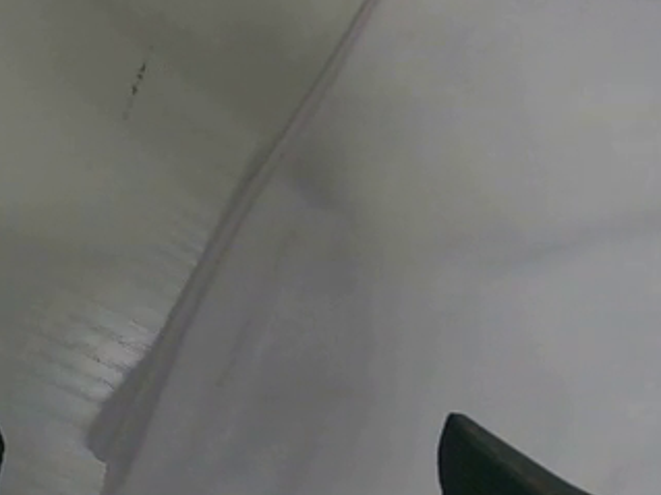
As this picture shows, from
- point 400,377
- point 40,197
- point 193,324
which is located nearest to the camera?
point 40,197

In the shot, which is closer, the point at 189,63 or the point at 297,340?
the point at 189,63

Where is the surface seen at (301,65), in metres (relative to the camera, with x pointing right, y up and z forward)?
(-0.006, 0.035, 0.161)

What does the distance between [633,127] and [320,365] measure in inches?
3.50

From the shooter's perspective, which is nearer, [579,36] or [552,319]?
[579,36]

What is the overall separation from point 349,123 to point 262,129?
1.8cm

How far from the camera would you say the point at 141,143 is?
0.156 m

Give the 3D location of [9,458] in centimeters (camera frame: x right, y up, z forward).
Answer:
(-7.2, -4.7, 17.2)

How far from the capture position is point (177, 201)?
163 millimetres

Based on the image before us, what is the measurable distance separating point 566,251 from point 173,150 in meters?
0.100

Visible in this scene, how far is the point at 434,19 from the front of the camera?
0.167 meters

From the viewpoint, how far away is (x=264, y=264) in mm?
176

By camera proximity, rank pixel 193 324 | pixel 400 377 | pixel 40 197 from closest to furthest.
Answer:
1. pixel 40 197
2. pixel 193 324
3. pixel 400 377

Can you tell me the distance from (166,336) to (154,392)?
1.5 centimetres

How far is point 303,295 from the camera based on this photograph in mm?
182

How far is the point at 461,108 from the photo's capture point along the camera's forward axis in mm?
177

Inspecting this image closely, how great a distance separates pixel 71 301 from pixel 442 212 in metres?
0.083

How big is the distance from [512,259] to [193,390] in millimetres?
81

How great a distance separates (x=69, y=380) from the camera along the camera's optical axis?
0.170 meters

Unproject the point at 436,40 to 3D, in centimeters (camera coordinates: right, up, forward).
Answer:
(2.0, 4.1, 16.9)

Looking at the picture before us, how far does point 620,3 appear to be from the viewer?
18.1 cm

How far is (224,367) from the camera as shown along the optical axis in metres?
0.182
